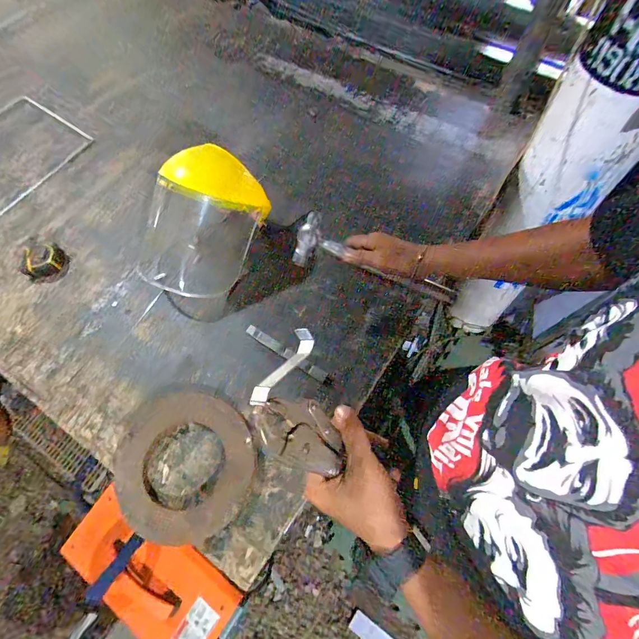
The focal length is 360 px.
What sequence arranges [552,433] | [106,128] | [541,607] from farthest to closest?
[106,128], [552,433], [541,607]

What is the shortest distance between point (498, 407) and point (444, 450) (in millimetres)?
85

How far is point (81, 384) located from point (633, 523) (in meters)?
0.816

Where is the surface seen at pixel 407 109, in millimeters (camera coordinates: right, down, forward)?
(236, -565, 956)

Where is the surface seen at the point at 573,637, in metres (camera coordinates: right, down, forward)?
(0.160, 0.201, 0.225)

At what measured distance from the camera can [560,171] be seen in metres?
0.797

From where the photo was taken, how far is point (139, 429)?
2.181 feet

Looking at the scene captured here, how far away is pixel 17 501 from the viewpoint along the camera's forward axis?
1.359m

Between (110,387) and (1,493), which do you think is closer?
(110,387)

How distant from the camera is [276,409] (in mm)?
286

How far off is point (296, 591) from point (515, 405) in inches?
48.41

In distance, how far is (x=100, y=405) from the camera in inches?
26.90

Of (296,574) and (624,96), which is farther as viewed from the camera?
(296,574)

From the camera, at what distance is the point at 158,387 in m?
0.691

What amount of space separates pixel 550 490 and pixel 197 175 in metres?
0.671

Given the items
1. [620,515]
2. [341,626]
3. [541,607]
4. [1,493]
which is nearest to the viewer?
[620,515]

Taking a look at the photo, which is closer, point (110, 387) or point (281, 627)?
point (110, 387)

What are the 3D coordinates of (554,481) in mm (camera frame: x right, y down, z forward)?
(182, 126, 276)

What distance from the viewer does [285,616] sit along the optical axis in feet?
3.942

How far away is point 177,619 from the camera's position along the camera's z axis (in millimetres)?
741

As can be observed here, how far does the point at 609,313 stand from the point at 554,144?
2.045 feet

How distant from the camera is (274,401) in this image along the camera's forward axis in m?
0.287

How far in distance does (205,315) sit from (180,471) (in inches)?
11.87
